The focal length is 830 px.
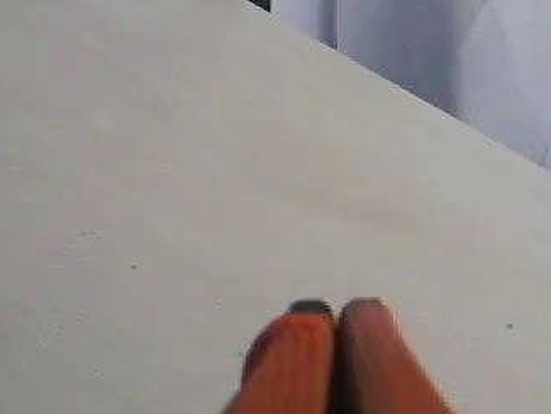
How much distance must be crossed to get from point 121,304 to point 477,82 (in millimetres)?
503

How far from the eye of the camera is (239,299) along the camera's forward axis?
38.6 centimetres

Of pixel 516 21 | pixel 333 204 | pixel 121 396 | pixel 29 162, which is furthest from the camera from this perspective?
pixel 516 21

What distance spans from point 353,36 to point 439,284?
1.287 ft

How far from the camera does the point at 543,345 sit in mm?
453

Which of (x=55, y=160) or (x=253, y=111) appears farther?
(x=253, y=111)

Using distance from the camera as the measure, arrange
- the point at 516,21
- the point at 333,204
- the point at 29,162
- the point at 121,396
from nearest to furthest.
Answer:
the point at 121,396, the point at 29,162, the point at 333,204, the point at 516,21

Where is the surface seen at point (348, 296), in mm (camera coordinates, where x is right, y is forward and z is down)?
(37, 419, 44)

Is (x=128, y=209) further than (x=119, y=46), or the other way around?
(x=119, y=46)

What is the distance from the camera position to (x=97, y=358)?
33.0cm

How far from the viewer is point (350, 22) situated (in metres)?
0.787

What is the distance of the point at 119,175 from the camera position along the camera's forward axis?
41.9cm

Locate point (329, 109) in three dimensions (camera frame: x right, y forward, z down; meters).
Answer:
(0.037, 0.567, -0.067)

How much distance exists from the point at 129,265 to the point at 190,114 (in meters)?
0.140

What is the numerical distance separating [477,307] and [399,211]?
0.255 feet

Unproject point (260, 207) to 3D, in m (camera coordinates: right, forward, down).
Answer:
(-0.008, 0.447, 0.000)

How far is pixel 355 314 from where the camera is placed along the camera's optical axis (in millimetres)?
112

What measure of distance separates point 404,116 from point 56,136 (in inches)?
10.80

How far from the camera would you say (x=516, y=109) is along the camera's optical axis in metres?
0.760

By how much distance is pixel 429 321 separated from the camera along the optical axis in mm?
429

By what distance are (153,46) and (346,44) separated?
30.9 cm

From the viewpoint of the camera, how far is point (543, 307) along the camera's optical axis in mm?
481
